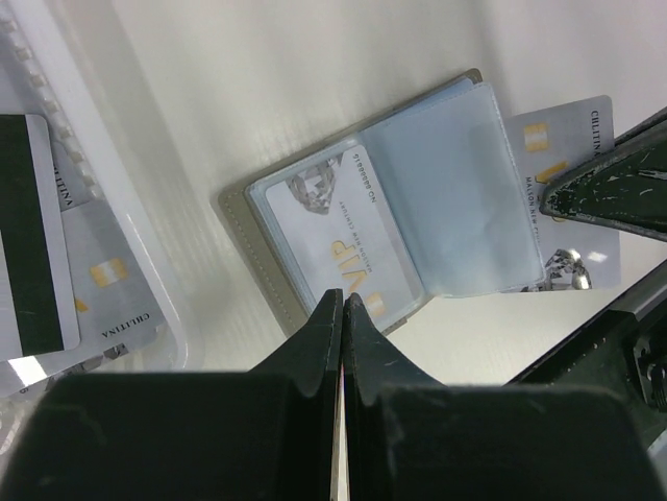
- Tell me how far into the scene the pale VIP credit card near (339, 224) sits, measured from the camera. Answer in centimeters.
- Seen from the camera, the pale VIP credit card near (339, 224) lies at a depth of 19.6 centimetres.
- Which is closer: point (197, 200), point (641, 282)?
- In the depth comparison of point (197, 200) and point (641, 282), the closer one is point (197, 200).
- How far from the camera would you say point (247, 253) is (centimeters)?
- In this image, the depth of point (247, 253) is roughly 18.6 centimetres.
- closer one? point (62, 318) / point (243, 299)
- Of point (62, 318) and point (243, 299), the shallower in depth is point (62, 318).
